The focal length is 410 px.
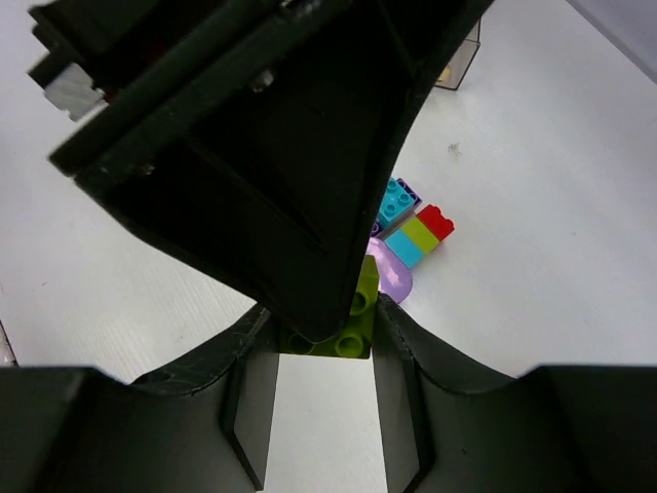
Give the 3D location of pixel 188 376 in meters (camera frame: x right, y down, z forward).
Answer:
(-0.025, 0.024, 0.073)

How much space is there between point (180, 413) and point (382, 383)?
6.8 centimetres

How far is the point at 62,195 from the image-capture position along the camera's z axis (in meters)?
0.38

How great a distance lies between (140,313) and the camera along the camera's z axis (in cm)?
34.3

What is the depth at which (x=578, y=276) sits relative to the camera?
1.219ft

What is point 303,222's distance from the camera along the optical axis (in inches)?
3.81

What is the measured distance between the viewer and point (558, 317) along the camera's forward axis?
35.7 centimetres

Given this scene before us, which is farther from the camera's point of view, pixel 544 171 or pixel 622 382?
pixel 544 171

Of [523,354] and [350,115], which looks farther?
[523,354]

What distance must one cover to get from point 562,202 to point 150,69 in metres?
0.42

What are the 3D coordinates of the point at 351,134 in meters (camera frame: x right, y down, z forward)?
(0.006, -0.023, 0.086)

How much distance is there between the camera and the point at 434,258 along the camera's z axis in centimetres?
37.1

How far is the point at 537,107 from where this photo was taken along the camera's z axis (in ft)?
1.43

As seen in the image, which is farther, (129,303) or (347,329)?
(129,303)

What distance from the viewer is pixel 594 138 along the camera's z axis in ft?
1.40

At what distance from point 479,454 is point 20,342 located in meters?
0.40

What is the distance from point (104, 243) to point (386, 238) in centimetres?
25.2
